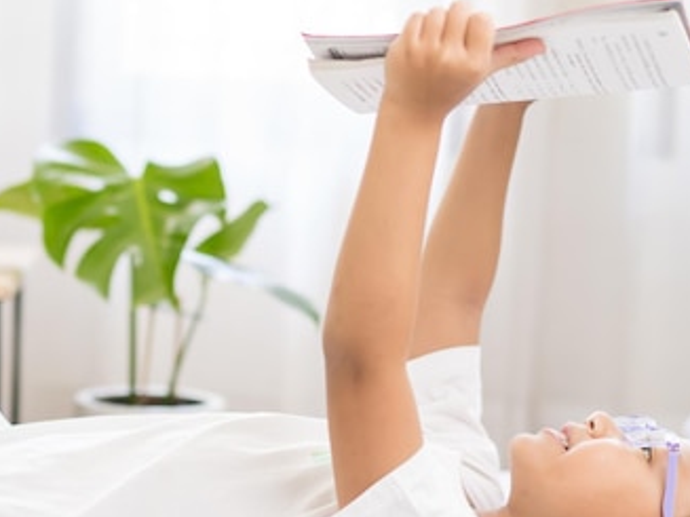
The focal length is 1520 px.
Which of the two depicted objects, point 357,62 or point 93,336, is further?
point 93,336

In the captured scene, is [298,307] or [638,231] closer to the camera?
[298,307]

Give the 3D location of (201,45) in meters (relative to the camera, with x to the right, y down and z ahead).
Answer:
(-0.26, -0.39, 2.79)

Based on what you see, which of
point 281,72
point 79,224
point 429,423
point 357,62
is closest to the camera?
point 357,62

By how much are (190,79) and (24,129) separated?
1.07ft

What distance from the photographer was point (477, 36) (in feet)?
3.69

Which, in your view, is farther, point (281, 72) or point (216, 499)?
point (281, 72)

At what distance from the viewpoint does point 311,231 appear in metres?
2.84

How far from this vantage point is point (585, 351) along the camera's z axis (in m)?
2.94

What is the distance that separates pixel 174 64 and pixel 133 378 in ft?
2.10

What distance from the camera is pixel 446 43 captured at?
112cm

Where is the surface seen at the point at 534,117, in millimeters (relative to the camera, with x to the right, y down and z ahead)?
(356, -265, 2874)

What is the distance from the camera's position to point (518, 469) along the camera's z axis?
1267 mm

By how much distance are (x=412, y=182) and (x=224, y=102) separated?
1694 millimetres

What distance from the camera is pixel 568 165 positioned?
2901 millimetres

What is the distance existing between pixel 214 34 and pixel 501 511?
66.0 inches

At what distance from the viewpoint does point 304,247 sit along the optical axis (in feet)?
9.33

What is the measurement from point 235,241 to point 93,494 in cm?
122

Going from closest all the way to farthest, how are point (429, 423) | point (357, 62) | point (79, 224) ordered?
point (357, 62) → point (429, 423) → point (79, 224)

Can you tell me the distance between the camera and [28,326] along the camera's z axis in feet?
9.47

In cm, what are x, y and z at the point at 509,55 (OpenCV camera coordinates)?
(12, -15, 113)

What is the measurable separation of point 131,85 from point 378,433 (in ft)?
5.84

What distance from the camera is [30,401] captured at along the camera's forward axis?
2895mm
